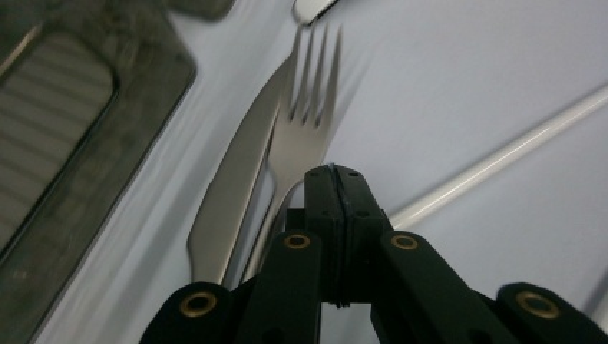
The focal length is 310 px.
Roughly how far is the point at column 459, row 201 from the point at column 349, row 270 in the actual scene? roughly 66 mm
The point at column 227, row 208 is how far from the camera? roughly 127 mm
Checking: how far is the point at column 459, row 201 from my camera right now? roughly 120 mm
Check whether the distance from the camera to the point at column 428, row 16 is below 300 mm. yes
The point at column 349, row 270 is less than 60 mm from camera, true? no
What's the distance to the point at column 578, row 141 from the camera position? roughly 122 mm
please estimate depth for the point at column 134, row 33 roughly 109 mm
